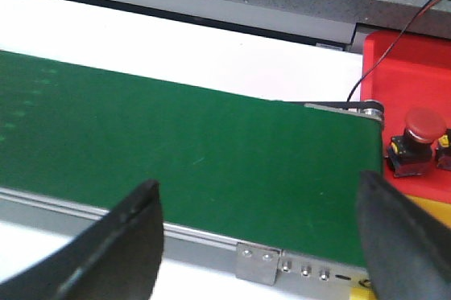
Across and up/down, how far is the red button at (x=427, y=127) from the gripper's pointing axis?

6.2 inches right, then 3.4 inches down

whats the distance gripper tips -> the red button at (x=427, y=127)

roughly 12.0 inches

